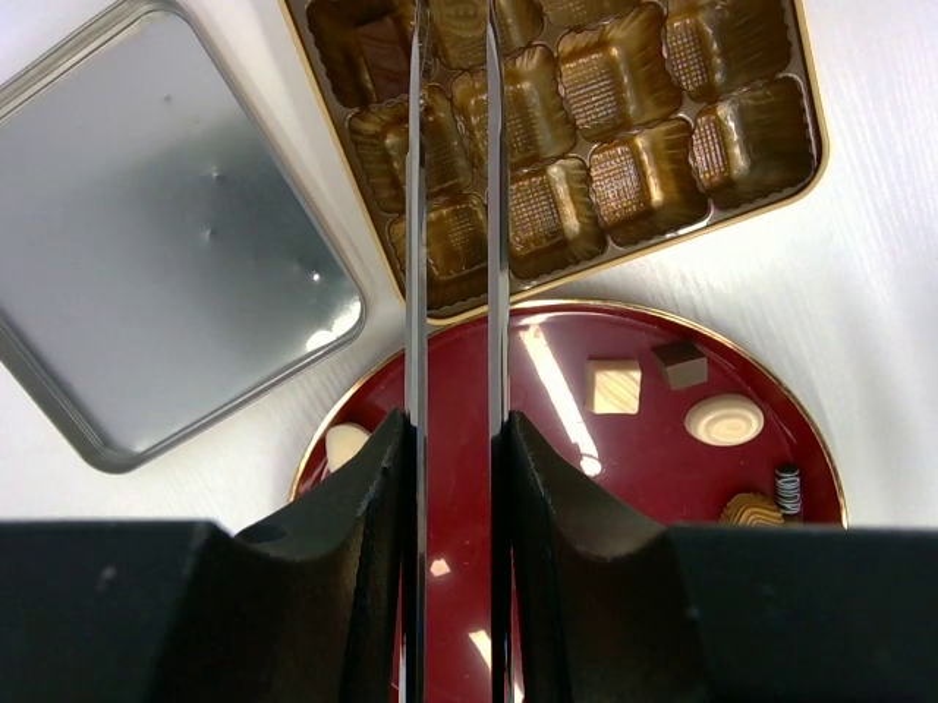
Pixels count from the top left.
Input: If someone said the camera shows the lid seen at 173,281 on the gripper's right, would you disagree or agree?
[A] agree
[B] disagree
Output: [B] disagree
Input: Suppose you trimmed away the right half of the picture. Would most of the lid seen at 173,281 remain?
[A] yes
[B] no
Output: [A] yes
